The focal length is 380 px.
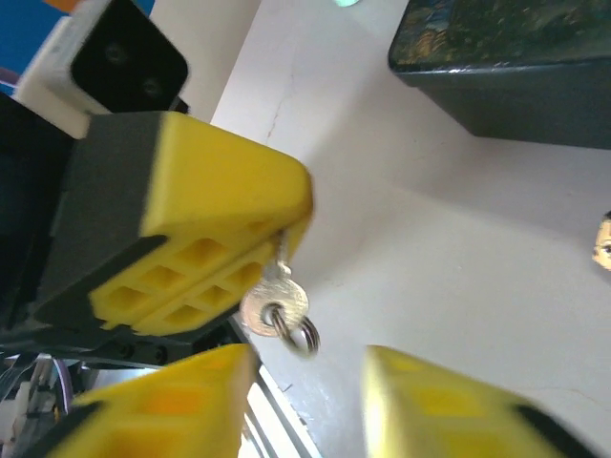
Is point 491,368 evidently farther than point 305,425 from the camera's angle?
No

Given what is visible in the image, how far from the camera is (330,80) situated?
0.380 meters

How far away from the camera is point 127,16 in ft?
0.457

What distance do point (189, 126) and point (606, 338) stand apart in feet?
0.638

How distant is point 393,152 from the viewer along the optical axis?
291mm

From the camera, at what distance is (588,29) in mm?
124

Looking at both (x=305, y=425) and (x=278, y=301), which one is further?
(x=305, y=425)

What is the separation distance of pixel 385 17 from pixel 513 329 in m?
0.286

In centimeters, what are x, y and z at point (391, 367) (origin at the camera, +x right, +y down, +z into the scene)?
(1.8, 2.9, 7.8)

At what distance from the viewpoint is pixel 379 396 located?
77 millimetres

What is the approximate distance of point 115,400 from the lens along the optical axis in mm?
65

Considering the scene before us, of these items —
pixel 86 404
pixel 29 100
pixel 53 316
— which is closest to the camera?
pixel 86 404

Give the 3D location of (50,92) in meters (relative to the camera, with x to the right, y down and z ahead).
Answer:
(-0.091, -0.049, 0.133)

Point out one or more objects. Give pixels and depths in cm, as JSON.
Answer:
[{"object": "padlock", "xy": [604, 240], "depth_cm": 16.1}, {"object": "small silver key", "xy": [274, 305], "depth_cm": 10.2}]

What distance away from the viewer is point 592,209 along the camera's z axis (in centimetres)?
18.2

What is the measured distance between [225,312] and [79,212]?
5.0 centimetres

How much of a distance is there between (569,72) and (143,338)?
0.173 m

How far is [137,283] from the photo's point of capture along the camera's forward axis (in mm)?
88
